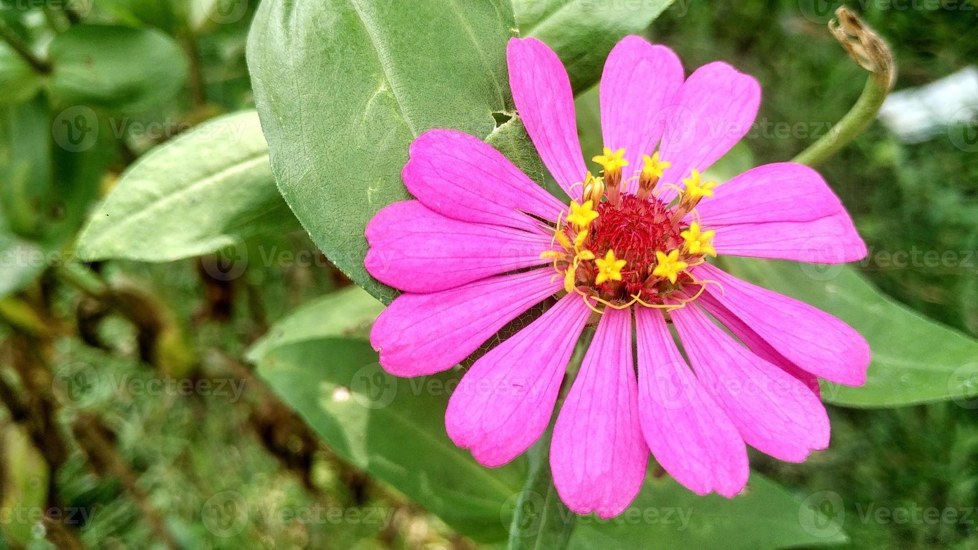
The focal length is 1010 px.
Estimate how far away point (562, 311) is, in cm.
12.3
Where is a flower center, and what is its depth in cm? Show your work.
Location: (632, 241)
Edge pixels: (544, 254), (710, 230)
Apparent size = sqrt((710 - 544)**2 + (254 - 230)**2) = 168 px
Physical size ~ 2.1 cm
Depth = focal length * physical size / apparent size = 1010 * 2.1 / 168 = 12.6 cm
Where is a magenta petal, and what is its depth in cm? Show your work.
Location: (602, 427)
Edge pixels: (592, 511), (613, 310)
Apparent size = sqrt((613 - 592)**2 + (511 - 310)**2) = 202 px
Physical size ~ 2.3 cm
Depth = focal length * physical size / apparent size = 1010 * 2.3 / 202 = 11.5 cm
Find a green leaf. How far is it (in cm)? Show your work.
Location: (393, 431)
Edge pixels: (280, 347), (511, 519)
Apparent size = sqrt((511 - 280)**2 + (519 - 347)**2) = 288 px
Physical size ~ 4.4 cm
Depth = focal length * physical size / apparent size = 1010 * 4.4 / 288 = 15.4 cm
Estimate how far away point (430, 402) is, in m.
0.15
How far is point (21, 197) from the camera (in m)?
0.16
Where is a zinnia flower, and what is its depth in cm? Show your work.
Location: (619, 282)
Edge pixels: (404, 180), (858, 384)
Apparent size = sqrt((858 - 404)**2 + (384 - 180)**2) = 498 px
Physical size ~ 5.9 cm
Depth = focal length * physical size / apparent size = 1010 * 5.9 / 498 = 12.0 cm
